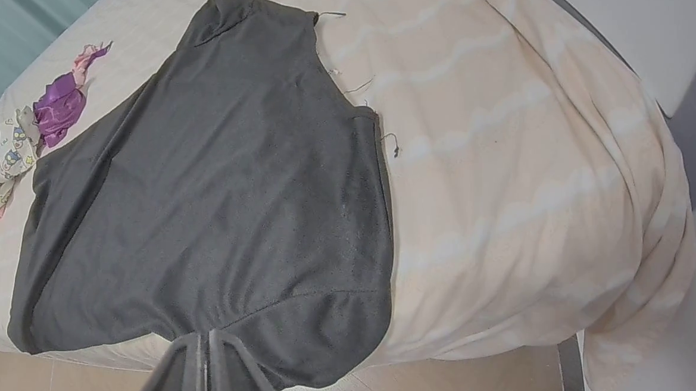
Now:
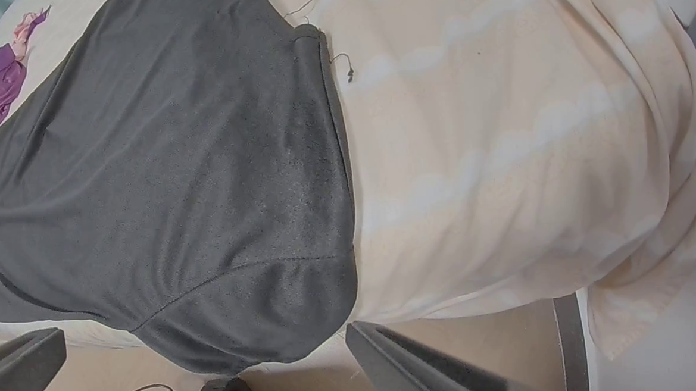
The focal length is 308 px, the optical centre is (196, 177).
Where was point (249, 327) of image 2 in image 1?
[298, 347]
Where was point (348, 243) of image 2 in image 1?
[387, 280]
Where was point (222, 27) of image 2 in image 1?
[289, 94]
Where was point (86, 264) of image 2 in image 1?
[151, 284]
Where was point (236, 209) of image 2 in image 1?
[298, 249]
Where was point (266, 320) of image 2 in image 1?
[314, 342]
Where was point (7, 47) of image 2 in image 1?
[69, 76]
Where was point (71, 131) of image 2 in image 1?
[139, 164]
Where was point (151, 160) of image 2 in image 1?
[222, 202]
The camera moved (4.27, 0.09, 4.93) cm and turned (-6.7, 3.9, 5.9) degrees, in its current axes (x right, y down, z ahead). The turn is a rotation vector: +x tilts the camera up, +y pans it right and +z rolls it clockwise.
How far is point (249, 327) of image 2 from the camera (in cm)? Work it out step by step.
Match in image 1: (298, 347)
Lens distortion: too large to triangulate
Depth by eye: about 18.7 cm
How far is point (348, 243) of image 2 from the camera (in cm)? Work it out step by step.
Match in image 1: (387, 280)
Lens distortion: too large to triangulate
Depth by eye: about 14.6 cm
